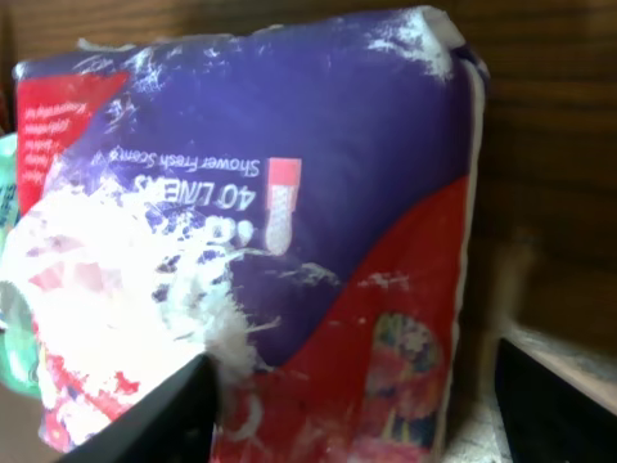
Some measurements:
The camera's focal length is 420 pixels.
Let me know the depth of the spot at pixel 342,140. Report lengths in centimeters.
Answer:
about 6.5 cm
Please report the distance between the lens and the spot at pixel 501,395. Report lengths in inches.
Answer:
about 3.3 in
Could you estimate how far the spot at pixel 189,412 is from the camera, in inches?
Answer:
about 3.2 in
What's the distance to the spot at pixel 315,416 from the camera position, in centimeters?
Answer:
about 7.3 cm
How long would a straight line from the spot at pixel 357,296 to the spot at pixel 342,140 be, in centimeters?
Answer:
about 2.5 cm
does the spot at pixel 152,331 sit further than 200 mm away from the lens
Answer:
no
